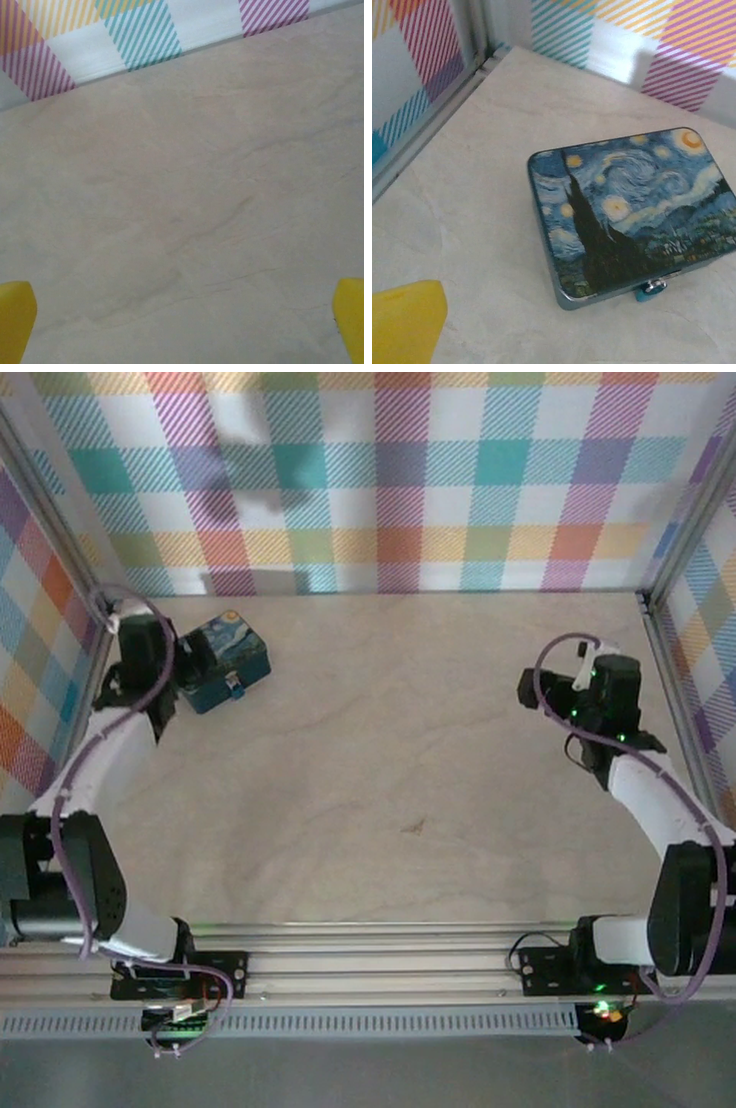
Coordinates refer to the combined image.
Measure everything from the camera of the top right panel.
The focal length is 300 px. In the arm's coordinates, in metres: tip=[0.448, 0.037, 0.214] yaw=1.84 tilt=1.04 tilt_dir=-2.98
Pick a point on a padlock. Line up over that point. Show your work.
Padlock: at (650, 290)
Spot straight below the gripper: (552, 345)
Gap right in the image ≈ 0.080 m
Gap up in the image ≈ 0.040 m
Image right, in the arm's axes = (cos(yaw), sin(yaw)) = (cos(1.84), sin(1.84)) = (-0.266, 0.964)
Image up, in the arm's axes = (-sin(yaw), cos(yaw)) = (-0.964, -0.266)
Move = gap right × image right + gap up × image up = 0.080 × (-0.266, 0.964) + 0.040 × (-0.964, -0.266) = (-0.060, 0.066) m
New position = tip + move = (0.448, 0.037) + (-0.060, 0.066) = (0.388, 0.103) m
Length of the move = √((-0.060)² + 0.066²) = 0.089 m
Lined up before moving (within 0.02 m)? 0.089 ≥ 0.02, so no
